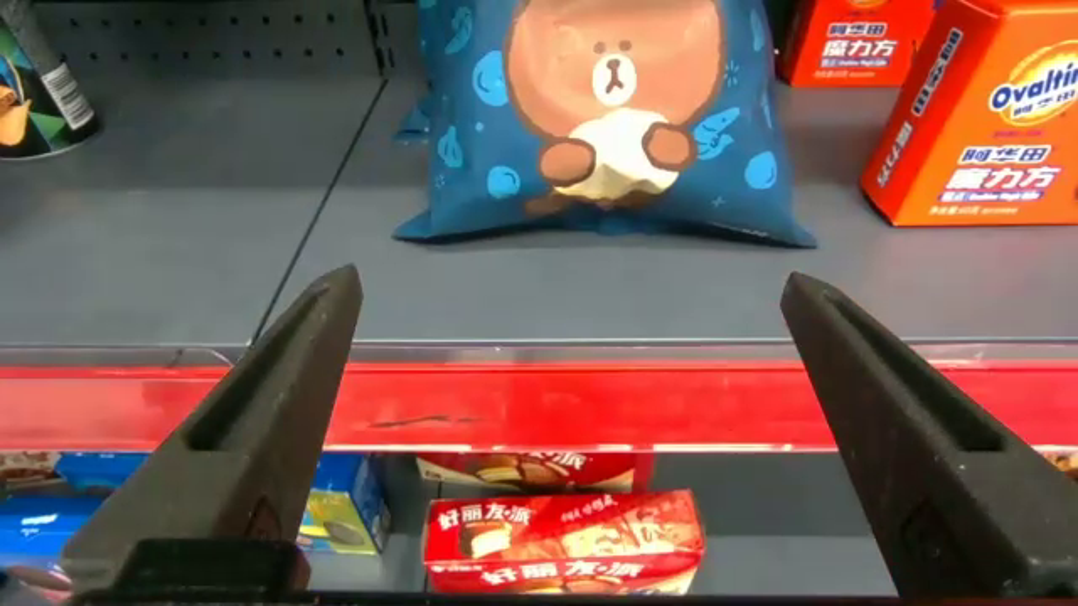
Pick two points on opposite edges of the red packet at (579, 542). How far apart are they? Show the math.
Real size ≈ 24.1 cm
Endpoints: (426, 542), (703, 542)
Size in the image = 703 − 426 = 277 px
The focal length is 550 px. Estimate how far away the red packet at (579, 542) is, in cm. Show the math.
Distance = focal length × real size / size in the image = 550 × 24.1 / 277 = 47.9 cm
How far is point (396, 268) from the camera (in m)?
0.268
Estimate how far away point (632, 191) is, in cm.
24.1
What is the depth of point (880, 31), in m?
0.389
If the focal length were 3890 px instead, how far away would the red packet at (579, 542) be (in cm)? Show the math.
Distance = focal length × real size / size in the image = 3890 × 24.1 / 277 = 338.4 cm
